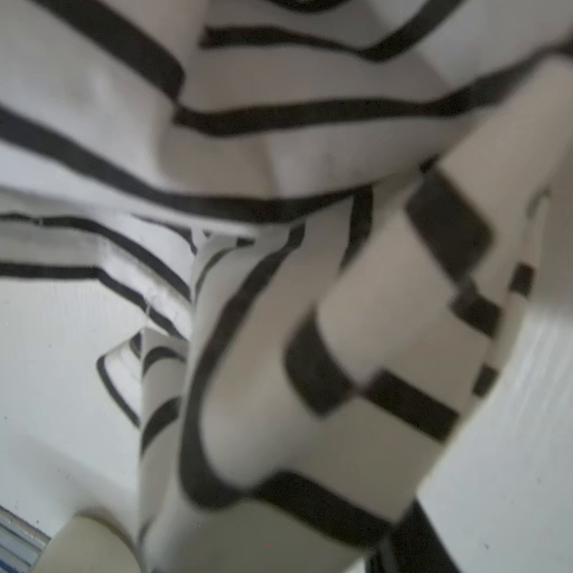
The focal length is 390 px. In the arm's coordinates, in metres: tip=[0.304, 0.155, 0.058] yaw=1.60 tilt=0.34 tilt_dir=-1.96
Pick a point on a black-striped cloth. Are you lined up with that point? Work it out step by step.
Black-striped cloth: at (37, 96)
Spot straight below the gripper: (343, 339)
Gap right in the picture ≈ -0.030 m
Gap up in the picture ≈ 0.078 m
Picture right, in the arm's axes = (cos(yaw), sin(yaw)) = (cos(1.60), sin(1.60)) = (-0.029, 1.000)
Picture up, in the arm's axes = (-sin(yaw), cos(yaw)) = (-1.000, -0.029)
Move = gap right * picture right + gap up * picture up = -0.030 * (-0.029, 1.000) + 0.078 * (-1.000, -0.029) = (-0.077, -0.032) m
Goal = tip + move = (0.304, 0.155) + (-0.077, -0.032) = (0.227, 0.123) m
Length of the move = sqrt((-0.077)^2 + (-0.032)^2) = 0.083 m
Lined up (within 0.02 m)? 0.083 >= 0.02, so no
